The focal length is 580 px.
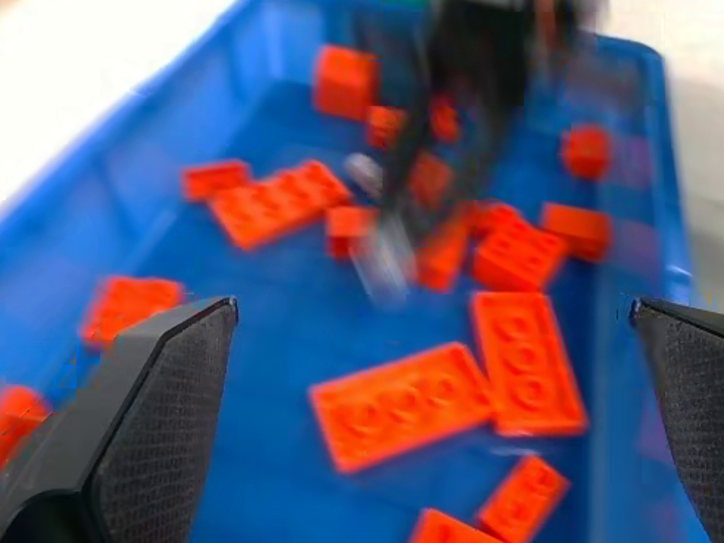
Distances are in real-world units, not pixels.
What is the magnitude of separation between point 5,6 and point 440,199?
0.385m

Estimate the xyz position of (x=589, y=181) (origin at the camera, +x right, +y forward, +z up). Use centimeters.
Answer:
(11.9, 29.8, 4.7)

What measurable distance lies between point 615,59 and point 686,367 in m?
0.263

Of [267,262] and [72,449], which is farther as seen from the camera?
[267,262]

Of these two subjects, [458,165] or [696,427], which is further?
[458,165]

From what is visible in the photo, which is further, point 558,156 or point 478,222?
point 558,156

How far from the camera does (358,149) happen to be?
1.012 feet

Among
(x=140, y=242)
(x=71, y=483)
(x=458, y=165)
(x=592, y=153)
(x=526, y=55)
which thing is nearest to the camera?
(x=71, y=483)

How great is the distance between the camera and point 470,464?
0.198 m

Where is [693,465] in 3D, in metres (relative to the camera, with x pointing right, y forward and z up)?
(0.047, 0.079, -0.027)

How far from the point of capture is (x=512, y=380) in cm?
20.9

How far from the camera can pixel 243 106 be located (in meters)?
0.321

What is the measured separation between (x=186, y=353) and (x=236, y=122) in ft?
0.842

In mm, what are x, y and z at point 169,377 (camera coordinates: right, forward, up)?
(-24, 74, -13)

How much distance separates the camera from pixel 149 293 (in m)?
0.229

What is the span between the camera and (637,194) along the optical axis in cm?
23.7

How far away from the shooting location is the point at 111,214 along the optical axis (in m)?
0.232

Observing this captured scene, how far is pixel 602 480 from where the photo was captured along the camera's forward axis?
189 mm

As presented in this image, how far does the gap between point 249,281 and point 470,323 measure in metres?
0.094

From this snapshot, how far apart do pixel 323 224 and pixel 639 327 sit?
0.184 meters

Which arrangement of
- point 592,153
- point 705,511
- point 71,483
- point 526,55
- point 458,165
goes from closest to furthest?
point 71,483 < point 705,511 < point 526,55 < point 458,165 < point 592,153

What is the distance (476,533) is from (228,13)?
0.263 meters

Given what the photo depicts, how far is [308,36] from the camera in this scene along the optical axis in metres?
0.333
